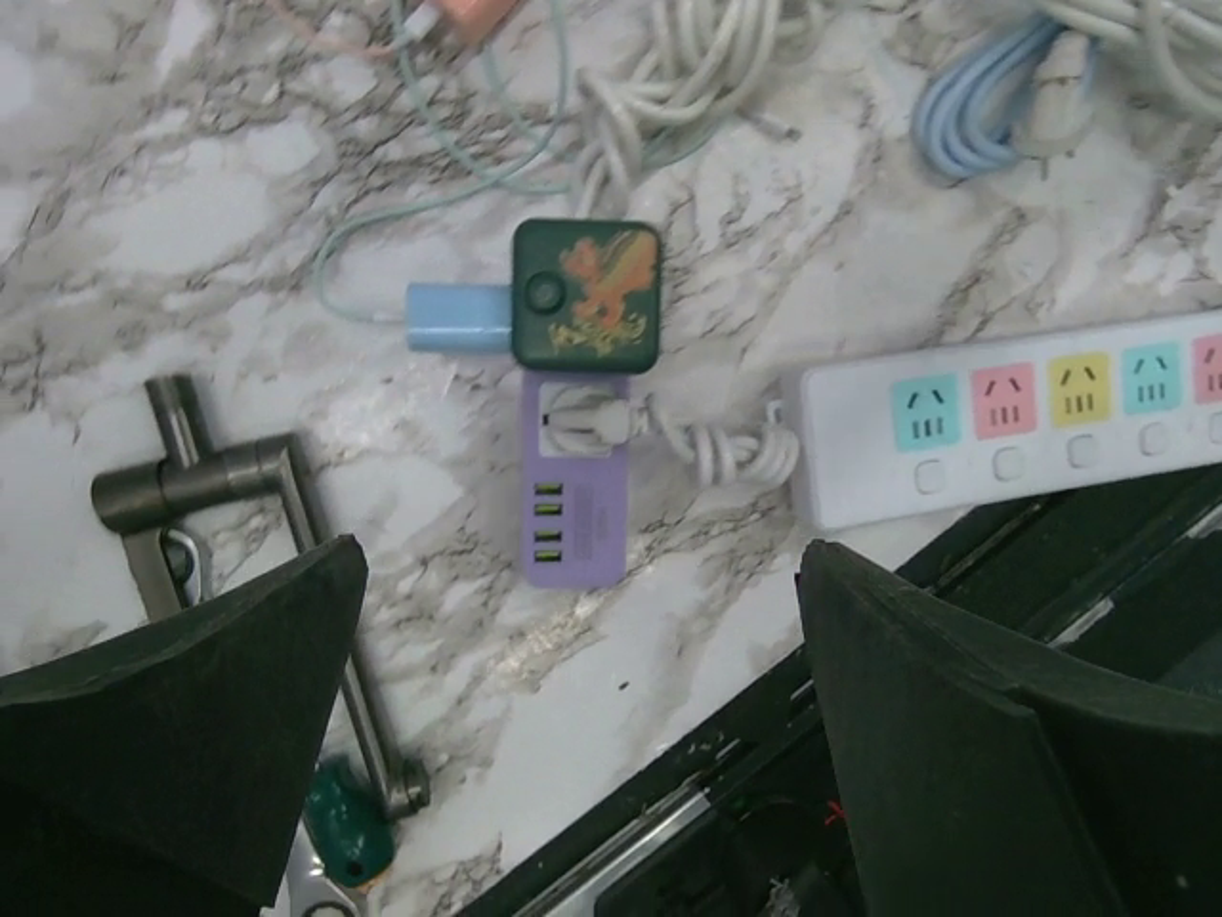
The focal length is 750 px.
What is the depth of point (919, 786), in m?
0.093
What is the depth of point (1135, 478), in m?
0.379
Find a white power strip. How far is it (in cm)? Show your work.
Pixel: (990, 421)
Endpoints: (997, 341), (1021, 496)
Size in the image = sqrt((1021 - 997)^2 + (496 - 341)^2) = 157 px
Physical size ≈ 7.7 cm
Depth = focal length * physical size / size in the image = 750 * 7.7 / 157 = 36.8 cm
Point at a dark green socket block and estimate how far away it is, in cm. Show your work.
Pixel: (587, 276)
Endpoints: (584, 370), (588, 221)
Size in the image = sqrt((588 - 584)^2 + (370 - 221)^2) = 149 px
Physical size ≈ 5.5 cm
Depth = focal length * physical size / size in the image = 750 * 5.5 / 149 = 27.7 cm
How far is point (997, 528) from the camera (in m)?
0.413
